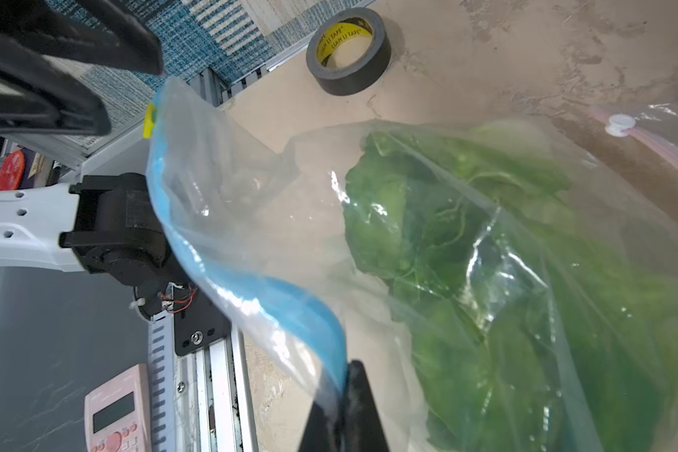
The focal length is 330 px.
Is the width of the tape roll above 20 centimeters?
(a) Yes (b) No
(b) No
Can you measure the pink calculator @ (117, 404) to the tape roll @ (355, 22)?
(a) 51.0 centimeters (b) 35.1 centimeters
(a) 51.0 centimeters
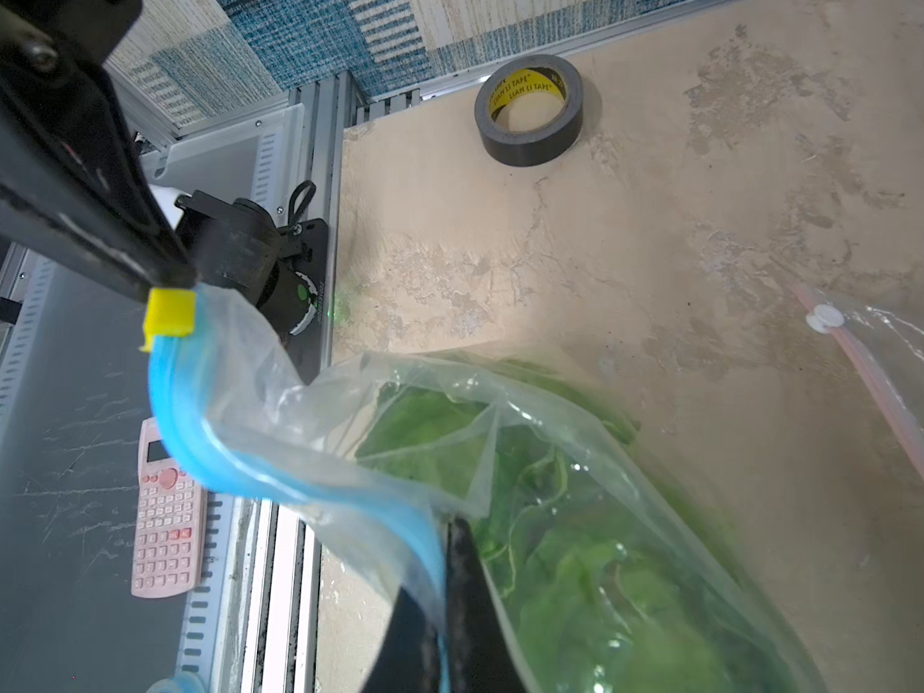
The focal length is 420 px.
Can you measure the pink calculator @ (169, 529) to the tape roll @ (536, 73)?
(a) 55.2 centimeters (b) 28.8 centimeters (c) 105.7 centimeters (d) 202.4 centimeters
(a) 55.2 centimeters
